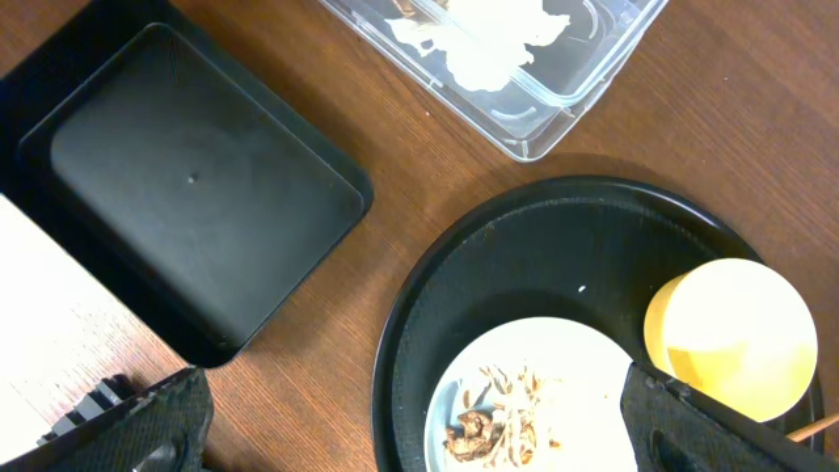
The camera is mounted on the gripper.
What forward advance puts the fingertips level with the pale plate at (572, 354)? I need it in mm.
Ignoring sideways offset, the pale plate at (572, 354) is ahead of the fingertips along the tool axis by 198 mm.

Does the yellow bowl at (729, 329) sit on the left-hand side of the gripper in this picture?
no

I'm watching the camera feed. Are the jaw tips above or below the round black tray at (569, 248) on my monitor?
In the frame, the jaw tips are below the round black tray at (569, 248).

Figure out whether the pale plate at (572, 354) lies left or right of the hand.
For alignment with the pale plate at (572, 354), the direction of travel is right.

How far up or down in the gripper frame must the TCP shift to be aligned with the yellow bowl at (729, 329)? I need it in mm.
The TCP, moving up or down in gripper coordinates to center on the yellow bowl at (729, 329), needs to go 153 mm down.

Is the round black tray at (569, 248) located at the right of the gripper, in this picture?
yes

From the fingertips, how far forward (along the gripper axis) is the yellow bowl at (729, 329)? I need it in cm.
Depth-wise, along the approach, the yellow bowl at (729, 329) lies in front of the fingers by 21.3 cm.

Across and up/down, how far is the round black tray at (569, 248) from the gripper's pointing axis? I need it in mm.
The alignment correction needed for the round black tray at (569, 248) in gripper coordinates is 128 mm to the right and 97 mm down.

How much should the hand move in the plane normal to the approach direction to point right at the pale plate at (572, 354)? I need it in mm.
In the tool frame, pointing the fingers straight at the pale plate at (572, 354) calls for a shift of 124 mm to the right and 166 mm down.

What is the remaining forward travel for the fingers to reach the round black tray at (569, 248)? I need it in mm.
The forward distance from the fingertips along the tool axis to the round black tray at (569, 248) is 253 mm.

